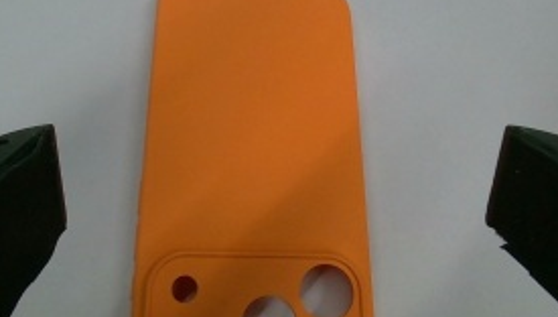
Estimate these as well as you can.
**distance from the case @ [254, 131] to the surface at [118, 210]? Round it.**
5 cm.

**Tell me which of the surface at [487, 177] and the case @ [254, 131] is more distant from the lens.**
The surface at [487, 177].

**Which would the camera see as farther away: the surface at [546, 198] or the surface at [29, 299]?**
The surface at [29, 299].

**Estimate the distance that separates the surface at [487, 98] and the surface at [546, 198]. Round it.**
13 cm.

